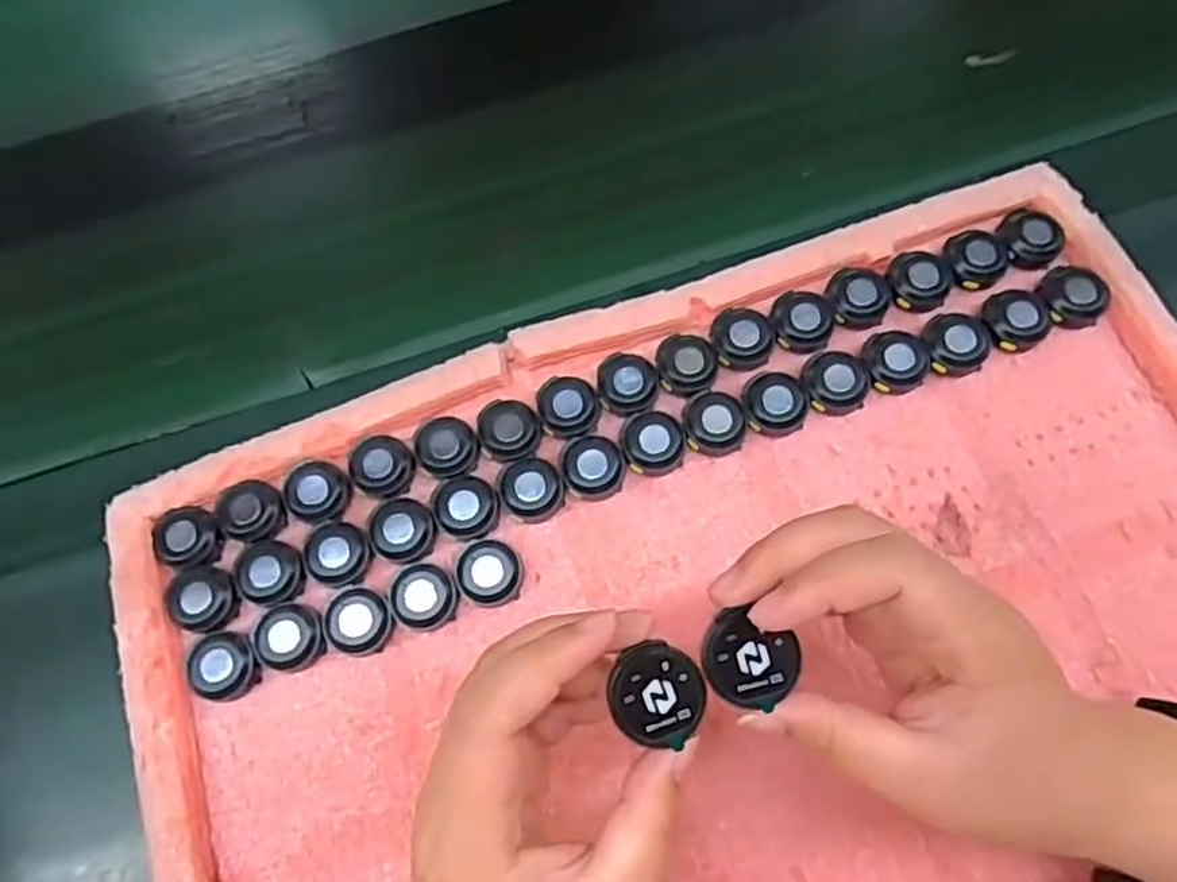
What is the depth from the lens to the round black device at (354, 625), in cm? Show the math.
Edges: (324, 621), (393, 621)
Physical size across the line of sight ≈ 3.1 cm
Size in the image = 393 − 324 = 69 px
Focal length ≈ 770 px
Distance = focal length × physical size / size in the image = 770 × 3.1 / 69 = 34.6 cm
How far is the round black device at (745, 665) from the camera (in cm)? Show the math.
Edges: (751, 604), (751, 710)
Physical size across the line of sight ≈ 3.2 cm
Size in the image = 710 − 604 = 106 px
Distance = focal length × physical size / size in the image = 770 × 3.2 / 106 = 23.2 cm
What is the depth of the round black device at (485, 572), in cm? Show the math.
Edges: (489, 539), (489, 606)
Physical size across the line of sight ≈ 3.0 cm
Size in the image = 606 − 539 = 67 px
Distance = focal length × physical size / size in the image = 770 × 3.0 / 67 = 34.5 cm
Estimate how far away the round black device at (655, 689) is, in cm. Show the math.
Edges: (655, 639), (655, 749)
Physical size across the line of sight ≈ 3.3 cm
Size in the image = 749 − 639 = 110 px
Distance = focal length × physical size / size in the image = 770 × 3.3 / 110 = 23.1 cm
